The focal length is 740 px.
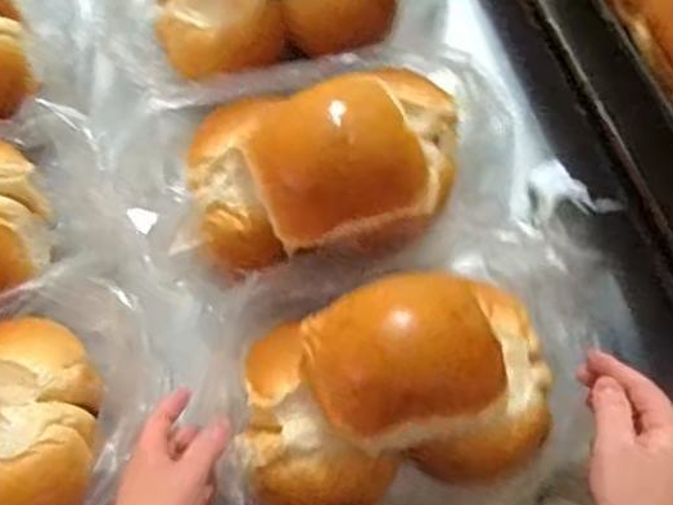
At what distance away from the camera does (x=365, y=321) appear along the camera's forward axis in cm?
47.5

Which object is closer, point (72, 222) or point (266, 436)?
point (266, 436)

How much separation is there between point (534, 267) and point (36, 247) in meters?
0.42

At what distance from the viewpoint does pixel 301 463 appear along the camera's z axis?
51.7 cm

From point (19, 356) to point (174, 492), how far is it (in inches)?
6.12

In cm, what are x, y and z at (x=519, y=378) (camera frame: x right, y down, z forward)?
(12.7, 8.7, 52.8)

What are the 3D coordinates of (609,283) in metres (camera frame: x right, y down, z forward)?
(0.242, 0.026, 0.671)

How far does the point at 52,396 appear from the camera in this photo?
1.743 feet

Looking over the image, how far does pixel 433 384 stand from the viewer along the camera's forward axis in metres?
0.46

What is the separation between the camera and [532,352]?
55.0cm

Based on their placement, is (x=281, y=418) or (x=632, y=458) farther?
(x=281, y=418)

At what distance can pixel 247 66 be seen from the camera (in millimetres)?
671

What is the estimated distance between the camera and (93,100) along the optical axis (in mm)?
739

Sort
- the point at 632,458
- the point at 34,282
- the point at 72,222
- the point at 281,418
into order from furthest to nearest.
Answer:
the point at 72,222 > the point at 34,282 > the point at 281,418 > the point at 632,458

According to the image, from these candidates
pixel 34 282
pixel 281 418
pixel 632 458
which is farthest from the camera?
pixel 34 282

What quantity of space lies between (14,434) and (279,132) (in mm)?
282

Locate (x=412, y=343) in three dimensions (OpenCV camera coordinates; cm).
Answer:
(4.7, 5.6, 46.1)

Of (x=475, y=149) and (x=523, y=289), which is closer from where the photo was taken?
(x=523, y=289)

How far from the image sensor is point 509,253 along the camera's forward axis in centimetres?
62.3

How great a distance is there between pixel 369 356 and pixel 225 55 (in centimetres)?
33.0

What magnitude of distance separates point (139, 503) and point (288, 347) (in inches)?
5.73

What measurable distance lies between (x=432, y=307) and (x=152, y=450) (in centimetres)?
22.3

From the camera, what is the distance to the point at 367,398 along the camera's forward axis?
1.548 ft
